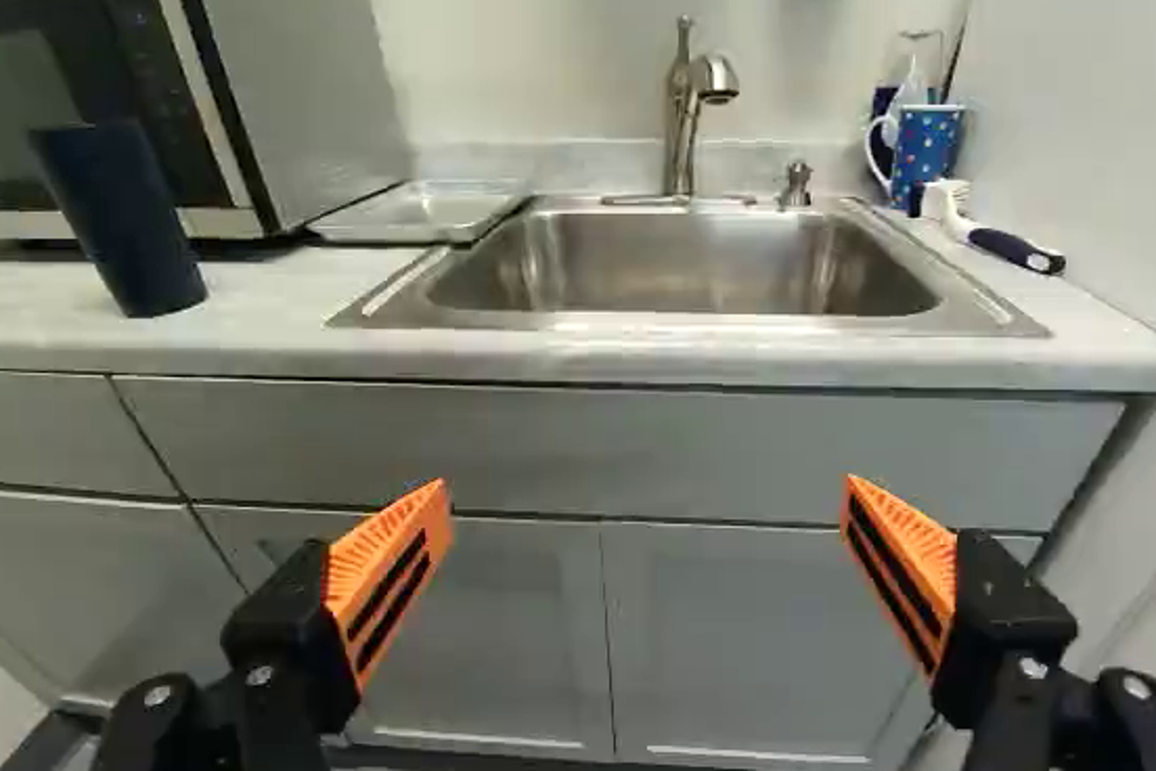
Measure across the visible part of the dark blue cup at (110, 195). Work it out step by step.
Physical size ≈ 16.1 cm
Edge pixels: (81, 122), (158, 315)
Size in the image = √((158 - 81)² + (315 - 122)²) = 208 px
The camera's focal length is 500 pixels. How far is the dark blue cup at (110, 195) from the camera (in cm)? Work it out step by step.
Depth = focal length · physical size / size in the image = 500 · 16.1 / 208 = 38.7 cm
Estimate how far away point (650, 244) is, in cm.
75.6
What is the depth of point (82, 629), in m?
0.639
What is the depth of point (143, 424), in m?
0.458
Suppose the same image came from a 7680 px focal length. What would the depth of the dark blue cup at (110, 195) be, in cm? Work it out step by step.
Depth = focal length · physical size / size in the image = 7680 · 16.1 / 208 = 594.5 cm
